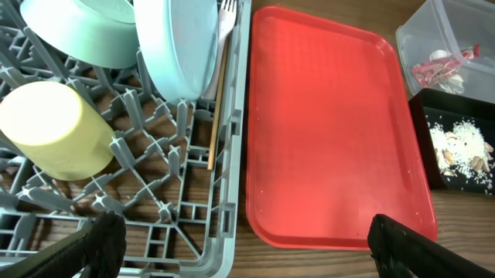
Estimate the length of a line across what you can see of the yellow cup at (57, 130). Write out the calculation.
True size ≈ 10.3 cm
Edge pixels: (15, 88), (99, 172)
Size in the image = √((99 − 15)² + (172 − 88)²) = 119 px
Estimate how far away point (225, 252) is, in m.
0.207
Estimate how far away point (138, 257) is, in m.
0.261
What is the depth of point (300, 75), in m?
0.430
